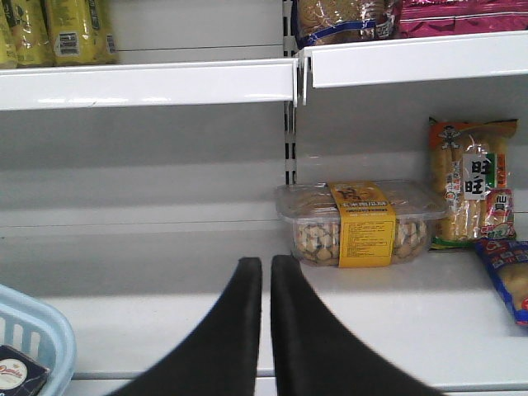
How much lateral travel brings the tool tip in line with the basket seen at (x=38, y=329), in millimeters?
left 198

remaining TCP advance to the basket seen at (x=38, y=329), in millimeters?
195

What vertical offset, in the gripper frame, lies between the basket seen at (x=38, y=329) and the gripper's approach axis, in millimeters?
down 179

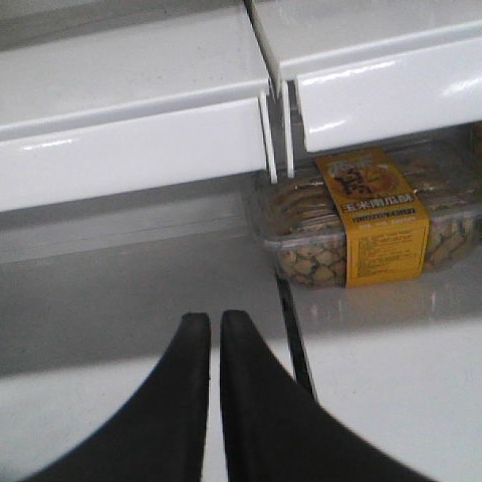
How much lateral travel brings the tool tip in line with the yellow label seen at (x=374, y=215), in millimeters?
right 153

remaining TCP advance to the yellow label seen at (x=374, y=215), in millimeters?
328

